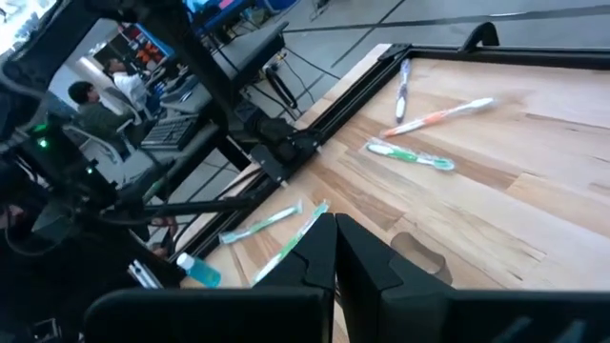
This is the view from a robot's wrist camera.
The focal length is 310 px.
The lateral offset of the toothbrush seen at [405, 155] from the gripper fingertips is 15.5 cm to the right.
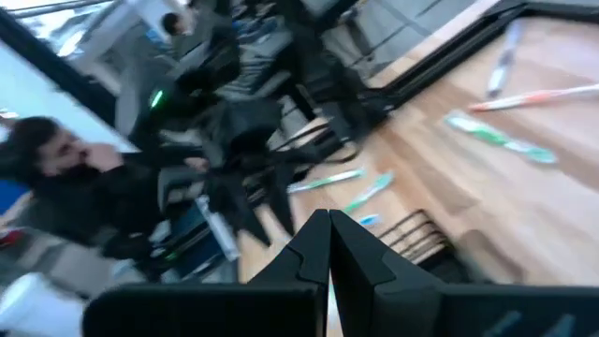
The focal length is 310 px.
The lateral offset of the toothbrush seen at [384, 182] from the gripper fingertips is 13.0 cm to the right.
